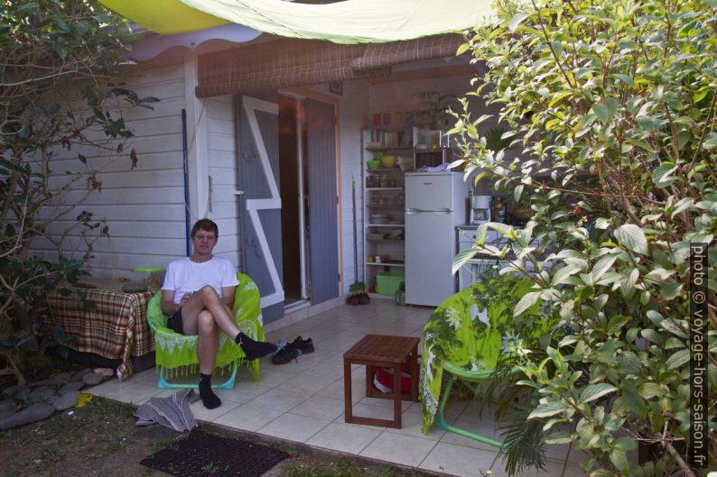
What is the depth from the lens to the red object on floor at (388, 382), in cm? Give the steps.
Opposite edges: (373, 379), (411, 382)
Physical size across the line of sight ≈ 24.5 cm
Size in the image = √((411 - 373)² + (382 - 379)²) = 38 px
Focal length ≈ 540 px
Distance = focal length × physical size / size in the image = 540 × 24.5 / 38 = 348.2 cm
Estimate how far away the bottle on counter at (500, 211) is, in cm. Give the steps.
Opposite edges: (500, 197), (499, 222)
Physical size across the line of sight ≈ 28.9 cm
Size in the image = √((500 - 499)² + (222 - 197)²) = 25 px
Distance = focal length × physical size / size in the image = 540 × 28.9 / 25 = 624.2 cm
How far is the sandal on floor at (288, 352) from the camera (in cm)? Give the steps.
Opposite edges: (275, 364), (296, 345)
Physical size across the line of sight ≈ 22.5 cm
Size in the image = √((296 - 275)² + (364 - 345)²) = 28 px
Distance = focal length × physical size / size in the image = 540 × 22.5 / 28 = 433.9 cm
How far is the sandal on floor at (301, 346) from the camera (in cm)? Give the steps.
Opposite edges: (291, 345), (313, 345)
Physical size across the line of sight ≈ 18.8 cm
Size in the image = 313 - 291 = 22 px
Distance = focal length × physical size / size in the image = 540 × 18.8 / 22 = 461.5 cm
